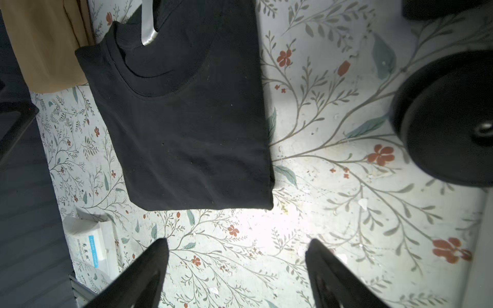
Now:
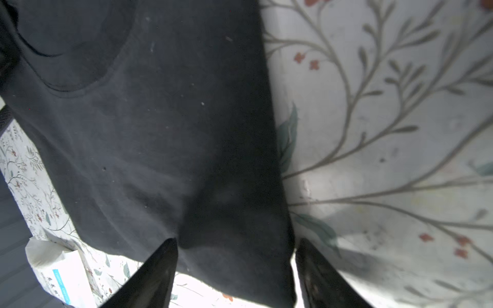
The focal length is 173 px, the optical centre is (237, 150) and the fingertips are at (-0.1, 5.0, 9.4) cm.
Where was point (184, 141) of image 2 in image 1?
[220, 123]
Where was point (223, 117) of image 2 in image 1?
[241, 112]
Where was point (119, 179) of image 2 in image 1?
[173, 148]
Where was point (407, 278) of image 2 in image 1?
[327, 194]
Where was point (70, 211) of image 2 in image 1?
[128, 176]
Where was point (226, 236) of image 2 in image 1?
[238, 173]
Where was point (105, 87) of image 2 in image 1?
[176, 96]
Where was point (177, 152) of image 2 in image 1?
[215, 129]
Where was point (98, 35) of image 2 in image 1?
[178, 69]
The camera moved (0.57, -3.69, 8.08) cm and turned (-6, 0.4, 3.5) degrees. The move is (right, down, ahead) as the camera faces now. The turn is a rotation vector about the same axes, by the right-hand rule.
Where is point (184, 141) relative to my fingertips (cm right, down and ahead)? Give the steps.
In image 1: (220, 123)
Lens distortion: small, but non-square pixels can throw off triangulation
Estimated depth ≈ 8.4 cm
Right of the camera = (x - centre x) × depth / focal length = (184 - 237) × 8.4 / 173 = -2.6 cm
Down from the camera = (y - centre y) × depth / focal length = (141 - 150) × 8.4 / 173 = -0.4 cm
Offset = (right, down, depth) - fingertips = (-2.6, -0.4, 8.4) - (-0.1, 5.0, 9.4) = (-2.5, -5.4, -1.0) cm
If I closed now, would that point be between the fingertips? no
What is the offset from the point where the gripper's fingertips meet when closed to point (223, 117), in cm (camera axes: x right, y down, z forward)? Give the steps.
In image 1: (241, 112)
Lens distortion: small, but non-square pixels can throw off triangulation
Estimated depth ≈ 7.8 cm
Right of the camera = (x - centre x) × depth / focal length = (223 - 237) × 7.8 / 173 = -0.6 cm
Down from the camera = (y - centre y) × depth / focal length = (117 - 150) × 7.8 / 173 = -1.5 cm
Offset = (right, down, depth) - fingertips = (-0.6, -1.5, 7.8) - (-0.1, 5.0, 9.4) = (-0.5, -6.5, -1.6) cm
If I closed now, would that point be between the fingertips? no
